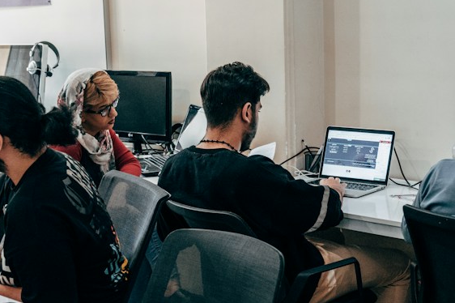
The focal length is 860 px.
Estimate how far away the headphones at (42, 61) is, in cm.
477.0
